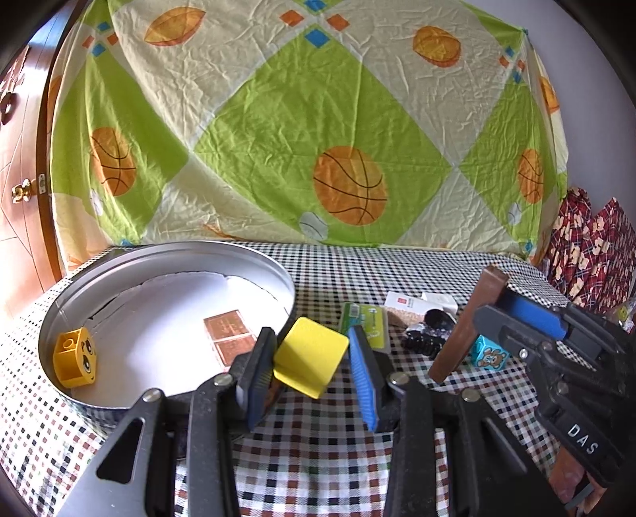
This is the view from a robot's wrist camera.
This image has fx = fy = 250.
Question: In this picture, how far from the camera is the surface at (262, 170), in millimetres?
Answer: roughly 417 millimetres

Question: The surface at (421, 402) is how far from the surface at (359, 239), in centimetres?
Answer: roughly 47.0 centimetres

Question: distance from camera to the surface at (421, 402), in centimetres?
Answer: roughly 6.3 centimetres

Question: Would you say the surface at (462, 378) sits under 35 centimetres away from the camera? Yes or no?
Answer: yes

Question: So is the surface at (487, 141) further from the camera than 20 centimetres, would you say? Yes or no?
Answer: yes

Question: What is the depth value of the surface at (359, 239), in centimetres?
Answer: roughly 51.4 centimetres

